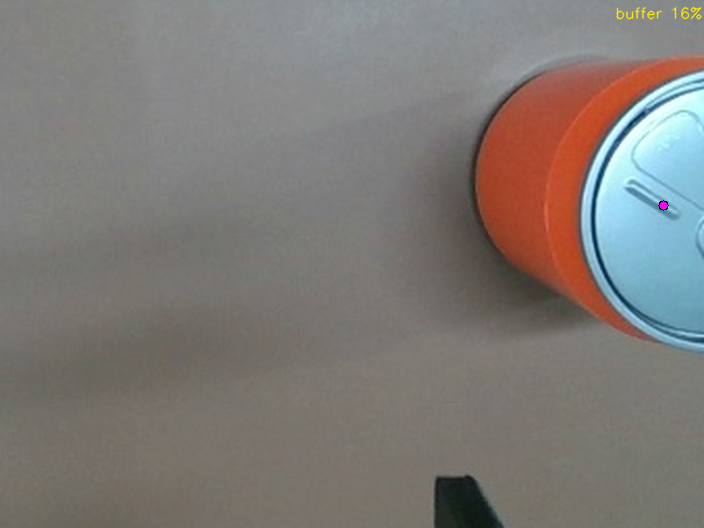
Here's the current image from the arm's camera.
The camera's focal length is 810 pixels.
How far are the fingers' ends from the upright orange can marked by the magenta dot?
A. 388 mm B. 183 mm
A
